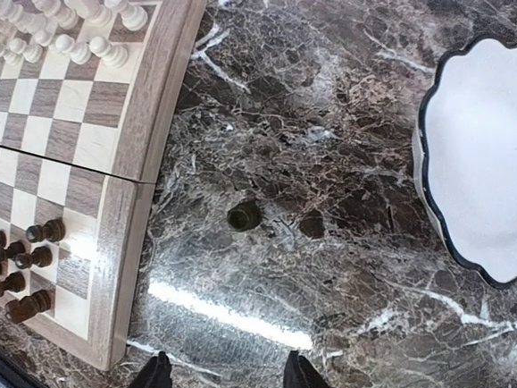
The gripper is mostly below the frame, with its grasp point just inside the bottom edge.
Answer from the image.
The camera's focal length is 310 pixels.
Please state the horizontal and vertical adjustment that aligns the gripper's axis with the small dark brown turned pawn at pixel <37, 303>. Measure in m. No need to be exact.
The alignment correction needed for the small dark brown turned pawn at pixel <37, 303> in gripper coordinates is 0.14 meters left and 0.05 meters down.

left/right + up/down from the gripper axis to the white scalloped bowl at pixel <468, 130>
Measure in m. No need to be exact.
Aligning the claw with the white scalloped bowl at pixel <468, 130> in the end effector's frame takes 0.15 meters right and 0.07 meters up.

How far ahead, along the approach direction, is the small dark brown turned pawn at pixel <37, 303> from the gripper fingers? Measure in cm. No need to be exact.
The small dark brown turned pawn at pixel <37, 303>: 8 centimeters.

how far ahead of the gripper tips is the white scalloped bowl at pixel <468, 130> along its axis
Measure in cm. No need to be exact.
I'd say 9 centimeters.

